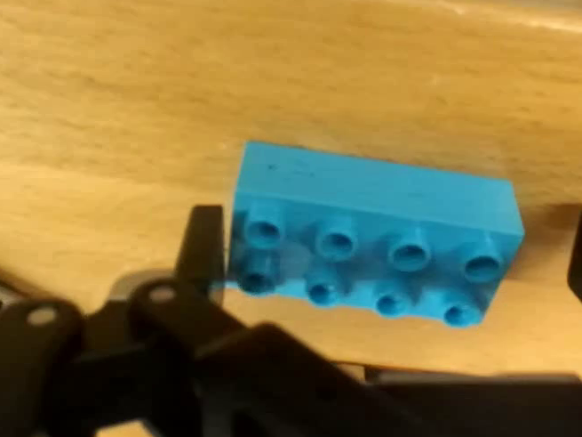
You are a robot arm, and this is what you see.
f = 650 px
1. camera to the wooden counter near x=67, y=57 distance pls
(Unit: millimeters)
145 millimeters.
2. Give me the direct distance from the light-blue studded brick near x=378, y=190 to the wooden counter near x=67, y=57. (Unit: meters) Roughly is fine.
0.08 meters.
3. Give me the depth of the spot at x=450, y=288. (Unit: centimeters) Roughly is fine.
15 centimeters.
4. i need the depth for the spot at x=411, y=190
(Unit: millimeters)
150 millimeters.
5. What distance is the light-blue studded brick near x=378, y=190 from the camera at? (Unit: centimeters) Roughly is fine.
15 centimeters.
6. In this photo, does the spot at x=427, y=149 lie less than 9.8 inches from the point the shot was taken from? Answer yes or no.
Yes.
